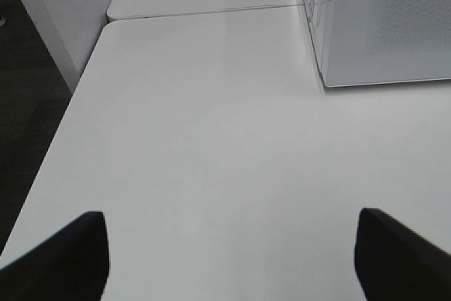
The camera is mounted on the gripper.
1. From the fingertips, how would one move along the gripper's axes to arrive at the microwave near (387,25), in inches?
right 6.9; up 1.4; forward 13.2
